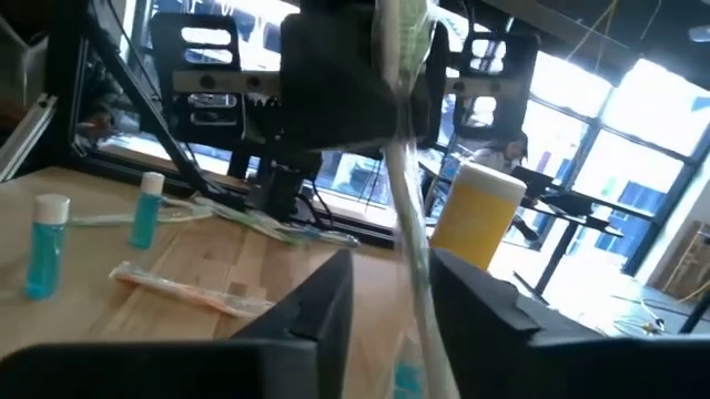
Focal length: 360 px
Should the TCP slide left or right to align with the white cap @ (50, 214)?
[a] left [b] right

a

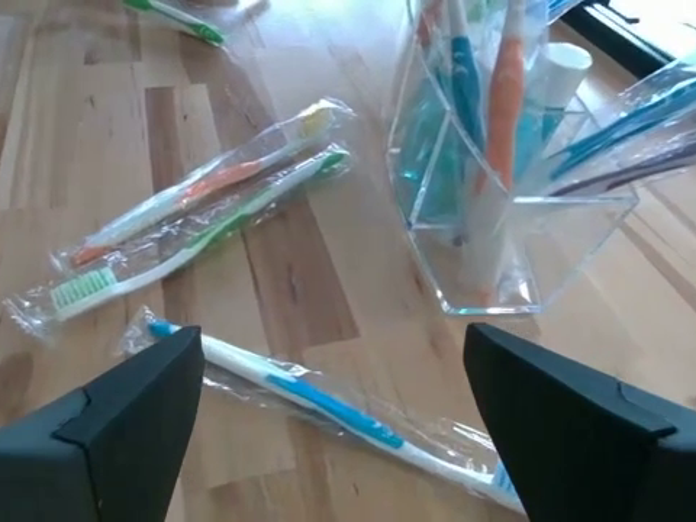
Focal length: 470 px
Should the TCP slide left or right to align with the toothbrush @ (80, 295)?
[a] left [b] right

a

